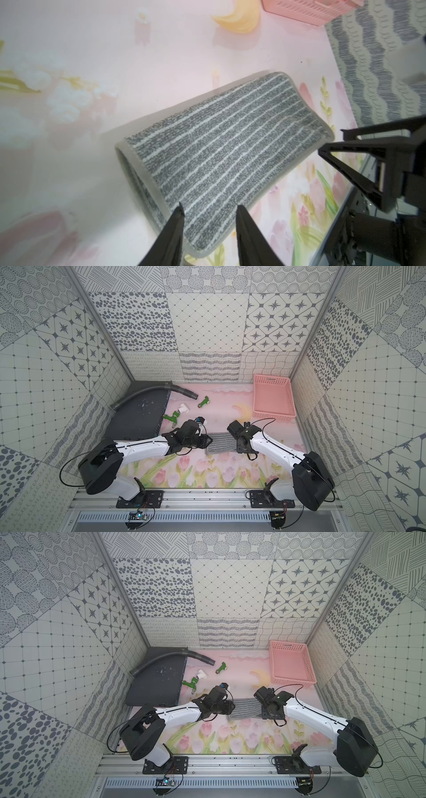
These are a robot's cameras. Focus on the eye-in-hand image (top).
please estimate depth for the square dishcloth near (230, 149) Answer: The camera is 178 millimeters from the square dishcloth near (230, 149).
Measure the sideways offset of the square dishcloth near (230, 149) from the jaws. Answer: Roughly 23 millimeters to the right for the square dishcloth near (230, 149).
